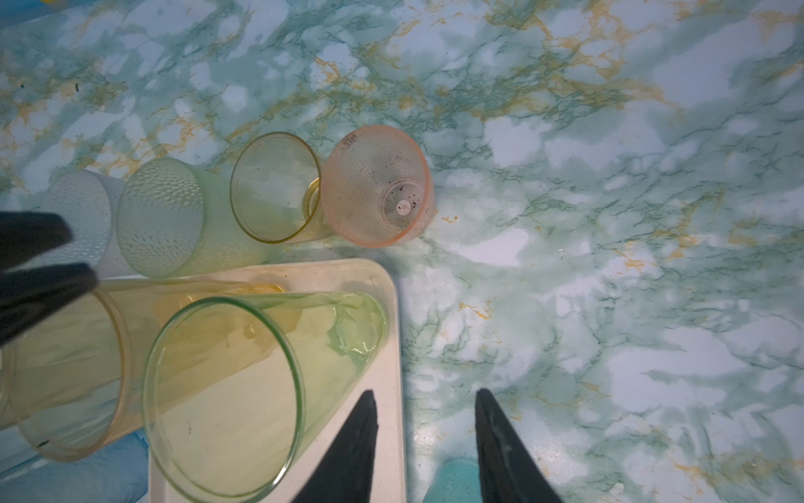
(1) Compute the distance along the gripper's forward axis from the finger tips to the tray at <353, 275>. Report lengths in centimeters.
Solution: The tray at <353, 275>: 16.0 centimeters.
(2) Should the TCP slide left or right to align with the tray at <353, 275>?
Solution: The answer is left.
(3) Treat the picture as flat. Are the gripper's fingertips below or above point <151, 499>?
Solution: The gripper's fingertips appear above point <151, 499> in the picture.
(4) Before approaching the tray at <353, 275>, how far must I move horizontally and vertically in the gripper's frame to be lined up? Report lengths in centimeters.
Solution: Move 6.1 centimeters left and 5.2 centimeters down.
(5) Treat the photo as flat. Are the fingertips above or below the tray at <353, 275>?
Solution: In the photo, the fingertips are below the tray at <353, 275>.
